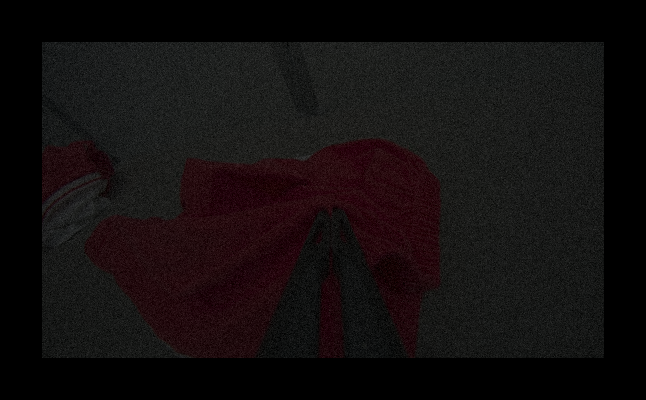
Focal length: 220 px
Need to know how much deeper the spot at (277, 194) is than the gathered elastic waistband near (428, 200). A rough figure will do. The depth gap between the gathered elastic waistband near (428, 200) and the farther spot at (277, 194) is 3 cm.
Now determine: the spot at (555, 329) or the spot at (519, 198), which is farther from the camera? Checking the spot at (555, 329) against the spot at (519, 198), the farther from the camera turns out to be the spot at (519, 198).
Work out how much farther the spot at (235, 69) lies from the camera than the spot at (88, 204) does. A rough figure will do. The additional distance from the camera to the spot at (235, 69), beyond the spot at (88, 204), is 29 cm.
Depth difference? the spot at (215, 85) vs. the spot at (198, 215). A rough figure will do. With the spot at (198, 215) set to zero depth, the spot at (215, 85) sits at 49 cm.
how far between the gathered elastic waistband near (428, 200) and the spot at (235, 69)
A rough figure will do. The straight-line distance between the gathered elastic waistband near (428, 200) and the spot at (235, 69) is 67 cm.
